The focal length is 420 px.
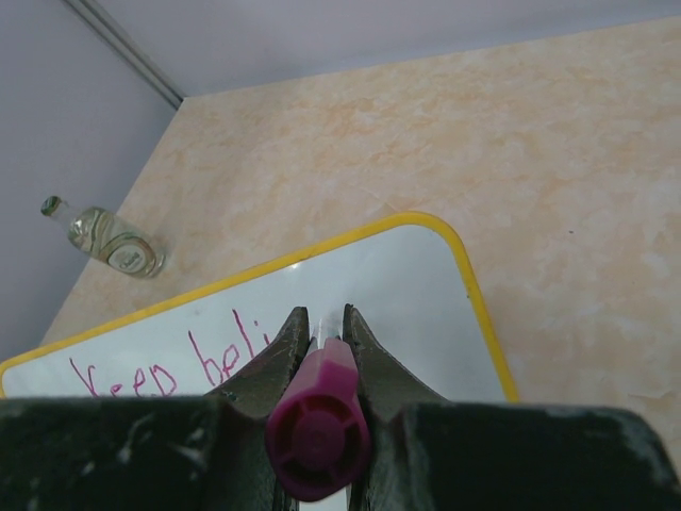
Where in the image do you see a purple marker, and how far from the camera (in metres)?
[316, 431], 0.066 metres

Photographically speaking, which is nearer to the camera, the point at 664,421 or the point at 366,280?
the point at 366,280

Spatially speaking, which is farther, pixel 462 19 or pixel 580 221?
pixel 462 19

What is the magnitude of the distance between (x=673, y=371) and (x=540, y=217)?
0.531 feet

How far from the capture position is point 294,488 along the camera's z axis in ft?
0.21

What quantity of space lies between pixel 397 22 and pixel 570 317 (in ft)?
1.47

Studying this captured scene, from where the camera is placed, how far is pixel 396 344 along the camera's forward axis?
0.701 feet

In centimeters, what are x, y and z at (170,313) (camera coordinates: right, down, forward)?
(-10.2, 3.3, 25.1)

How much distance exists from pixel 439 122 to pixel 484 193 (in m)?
0.12

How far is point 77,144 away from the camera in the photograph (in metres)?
0.75

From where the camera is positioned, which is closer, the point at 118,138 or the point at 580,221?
the point at 580,221

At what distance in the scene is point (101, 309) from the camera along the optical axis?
649 millimetres

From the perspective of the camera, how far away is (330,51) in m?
0.65

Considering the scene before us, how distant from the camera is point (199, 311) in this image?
0.802 feet

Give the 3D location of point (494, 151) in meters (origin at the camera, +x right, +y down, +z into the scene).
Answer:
(0.167, -0.117, 0.451)

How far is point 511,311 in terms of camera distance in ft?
1.20

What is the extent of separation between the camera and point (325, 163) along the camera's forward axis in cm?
56.6

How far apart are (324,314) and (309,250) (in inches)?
1.38
